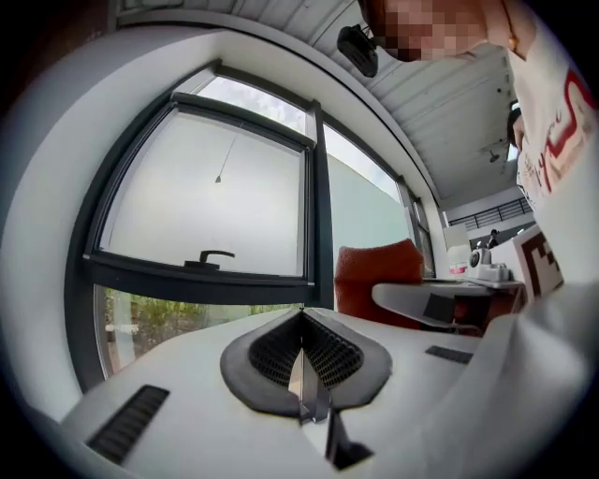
Prompt: How far into the scene is the spot at pixel [286, 114], counting from the camera? No need to be exact.
Response: 89 centimeters

Prompt: Is the spot at pixel [415, 160] out past 76 centimeters from the camera? Write 1 for yes and 0 for no.
Response: 1

Prompt: Check whether the distance from the camera to the spot at pixel [294, 183] is below 100 centimeters. Write 1 for yes and 0 for no.
Response: 1

Prompt: Guess how far the spot at pixel [226, 280] is from the lens. No need to be exact.
Response: 42 centimeters

Prompt: camera to the spot at pixel [315, 361] distance pls
No need to be exact.
Response: 8 centimeters

Prompt: From where this photo was taken, how far away is the spot at pixel [270, 239]? No need to be exact.
Response: 60 centimeters

